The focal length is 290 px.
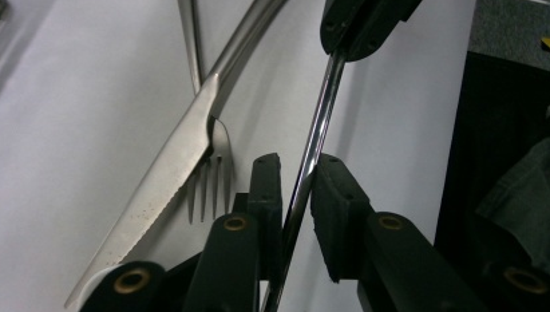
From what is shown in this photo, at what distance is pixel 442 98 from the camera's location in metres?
0.169

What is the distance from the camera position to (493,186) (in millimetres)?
218

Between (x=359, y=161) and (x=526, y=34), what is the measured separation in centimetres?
122.2

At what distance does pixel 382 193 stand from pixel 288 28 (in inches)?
4.40

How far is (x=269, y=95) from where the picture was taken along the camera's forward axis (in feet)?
0.549

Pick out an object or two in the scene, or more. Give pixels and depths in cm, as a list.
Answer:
- fork (212, 177): 15.5 cm
- thin metal rod (316, 139): 9.4 cm
- serrated knife (165, 173): 15.3 cm

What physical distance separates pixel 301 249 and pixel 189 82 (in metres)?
0.113

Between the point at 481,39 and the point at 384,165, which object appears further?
the point at 481,39

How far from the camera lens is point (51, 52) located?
6.76 inches

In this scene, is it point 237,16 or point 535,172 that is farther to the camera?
point 535,172

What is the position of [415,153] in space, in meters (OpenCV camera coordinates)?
(0.077, -0.001, 0.160)

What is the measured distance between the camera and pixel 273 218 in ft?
0.250

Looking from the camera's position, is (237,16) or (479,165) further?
(479,165)

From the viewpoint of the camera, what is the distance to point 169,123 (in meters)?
0.162

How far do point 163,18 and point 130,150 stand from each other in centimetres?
8.6

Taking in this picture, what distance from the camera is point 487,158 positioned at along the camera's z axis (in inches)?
8.99

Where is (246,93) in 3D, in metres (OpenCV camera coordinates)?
(-0.016, -0.036, 0.167)

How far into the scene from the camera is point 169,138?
15.7cm
